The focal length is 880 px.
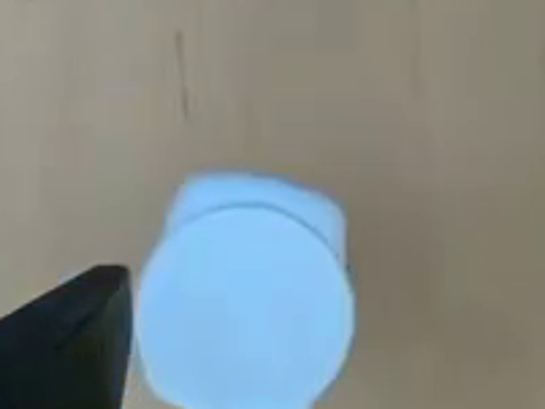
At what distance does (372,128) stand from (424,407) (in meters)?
0.077

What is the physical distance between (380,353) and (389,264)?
24 millimetres

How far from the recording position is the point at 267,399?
0.512ft

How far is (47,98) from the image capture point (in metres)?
0.238

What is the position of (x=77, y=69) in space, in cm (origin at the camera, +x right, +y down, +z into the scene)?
(-5.3, -3.7, 23.8)

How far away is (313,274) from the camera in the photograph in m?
0.156

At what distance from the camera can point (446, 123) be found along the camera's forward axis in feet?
0.788

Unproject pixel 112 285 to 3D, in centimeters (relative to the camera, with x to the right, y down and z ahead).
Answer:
(-1.8, 0.9, 10.1)

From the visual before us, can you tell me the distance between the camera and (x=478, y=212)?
241 mm

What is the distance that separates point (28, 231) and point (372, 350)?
0.098 metres

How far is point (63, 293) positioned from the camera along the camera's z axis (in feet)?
0.317

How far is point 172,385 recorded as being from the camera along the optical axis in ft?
0.509

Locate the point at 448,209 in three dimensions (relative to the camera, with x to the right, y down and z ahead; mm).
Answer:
(48, 1, 240)

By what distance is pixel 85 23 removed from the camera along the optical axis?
23.8 cm

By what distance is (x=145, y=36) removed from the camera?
23.8 cm

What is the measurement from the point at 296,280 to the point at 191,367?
0.024 metres
